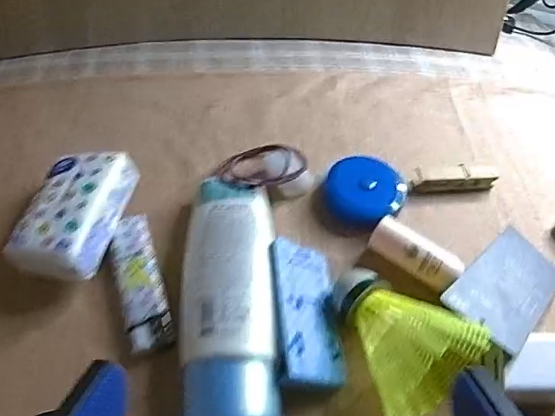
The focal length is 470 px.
- the round blue lid span across: 1.9 inches
- far object the white tissue pack vs the round blue lid: the round blue lid
